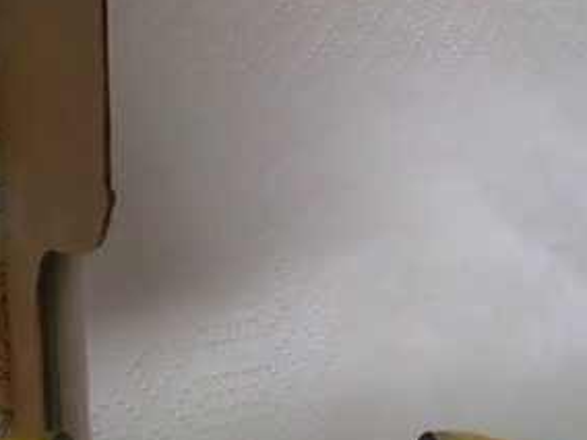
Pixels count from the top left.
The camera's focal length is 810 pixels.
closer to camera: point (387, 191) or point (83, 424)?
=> point (83, 424)
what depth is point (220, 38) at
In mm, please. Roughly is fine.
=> 112
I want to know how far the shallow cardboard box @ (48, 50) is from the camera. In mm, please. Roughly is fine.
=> 103
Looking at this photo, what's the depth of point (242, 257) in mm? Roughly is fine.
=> 114
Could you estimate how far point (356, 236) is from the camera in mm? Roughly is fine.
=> 125
